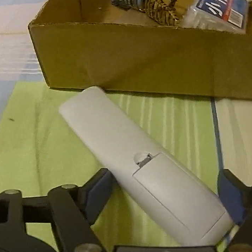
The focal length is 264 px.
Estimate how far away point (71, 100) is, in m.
0.195
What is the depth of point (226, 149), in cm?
18.8
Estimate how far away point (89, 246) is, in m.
0.062
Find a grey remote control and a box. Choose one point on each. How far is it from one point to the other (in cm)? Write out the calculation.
Grey remote control: pixel (147, 166), depth ≈ 16.2 cm
Box: pixel (208, 64), depth ≈ 18.4 cm
Gap in the image plane ≈ 8.0 cm
Depth gap = 18.4 − 16.2 = 2.2 cm
Total distance = √(gap in the image plane² + depth gap²) = √(8.0² + 2.2²) = 8.3 cm
